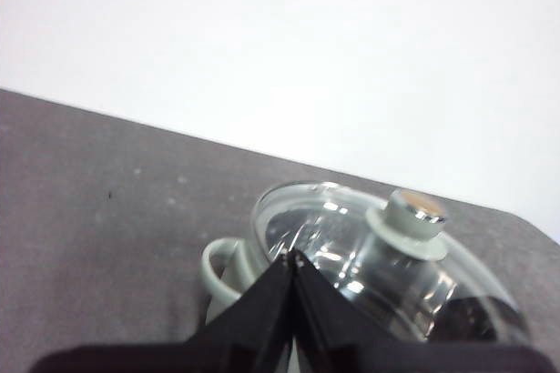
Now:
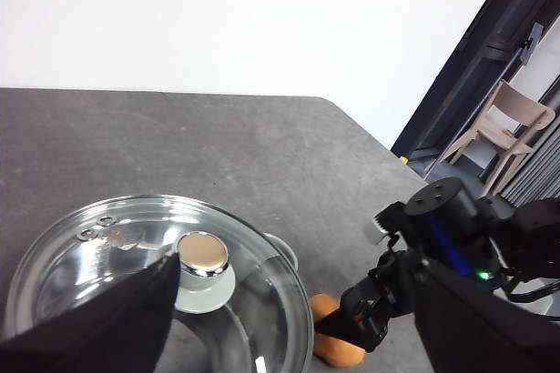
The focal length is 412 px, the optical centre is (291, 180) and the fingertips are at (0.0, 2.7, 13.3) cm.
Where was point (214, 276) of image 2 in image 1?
[431, 222]
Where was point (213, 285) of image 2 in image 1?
[424, 240]
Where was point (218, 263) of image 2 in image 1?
[435, 214]
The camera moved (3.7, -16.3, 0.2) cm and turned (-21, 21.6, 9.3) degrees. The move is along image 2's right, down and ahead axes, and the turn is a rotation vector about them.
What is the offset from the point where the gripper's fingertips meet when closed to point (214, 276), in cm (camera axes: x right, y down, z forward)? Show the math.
Match in image 1: (431, 222)
Lens distortion: small
With the camera's turn undone = (431, 222) rotated by (21, -21.6, -9.3) degrees = (264, 58)
Parallax in y = 58 − 276 = -218 px
Pixels from centre = 58 − 180 = -122 px
Depth = (focal length × move down − pixels from centre × move ahead) / parallax = (412 × (-16.3) − (-122) × 0.2) / (-218) = (-6715.6 − (-24.4)) / (-218) = -6691.2 / (-218) = 30.7 cm
Right of the camera = (x − centre x) × depth / focal length = (214 − 291) × 30.7 / 412 = -5.7 cm
Down from the camera = (y − centre y) × depth / focal length = (276 − 180) × 30.7 / 412 = 7.2 cm
Offset = (right, down, depth) − fingertips = (-5.7, 7.2, 30.7) − (0.0, 2.7, 13.3) = (-5.7, 4.5, 17.4) cm
Between the fingers? no
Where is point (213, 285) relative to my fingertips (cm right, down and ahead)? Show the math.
Match in image 1: (424, 240)
Lens distortion: small
With the camera's turn undone = (424, 240) rotated by (21, -21.6, -9.3) degrees = (260, 77)
Parallax in y = 77 − 285 = -208 px
Pixels from centre = 77 − 180 = -103 px
Depth = (focal length × move down − pixels from centre × move ahead) / parallax = (412 × (-16.3) − (-103) × 0.2) / (-208) = (-6715.6 − (-20.6)) / (-208) = -6695 / (-208) = 32.2 cm
Right of the camera = (x − centre x) × depth / focal length = (213 − 291) × 32.2 / 412 = -6.1 cm
Down from the camera = (y − centre y) × depth / focal length = (285 − 180) × 32.2 / 412 = 8.2 cm
Offset = (right, down, depth) − fingertips = (-6.1, 8.2, 32.2) − (0.0, 2.7, 13.3) = (-6.1, 5.5, 18.9) cm
Between the fingers? no
